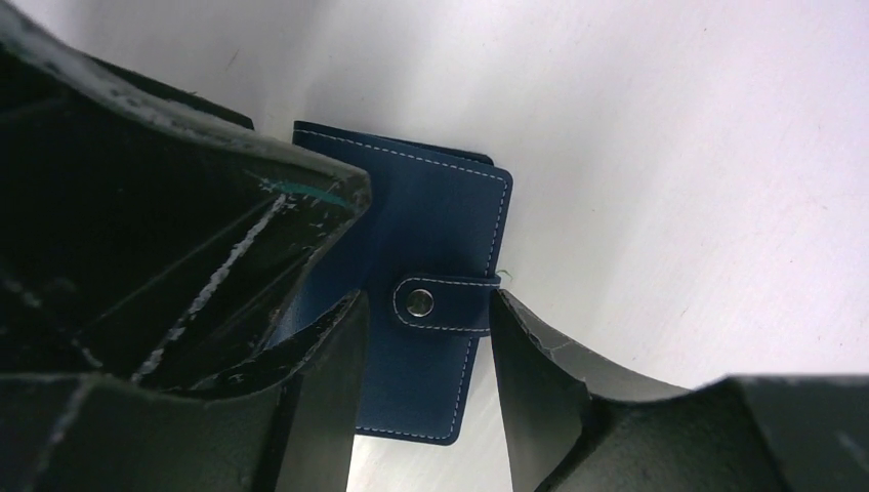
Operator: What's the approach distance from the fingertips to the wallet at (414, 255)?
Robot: The wallet at (414, 255) is 14 mm ahead.
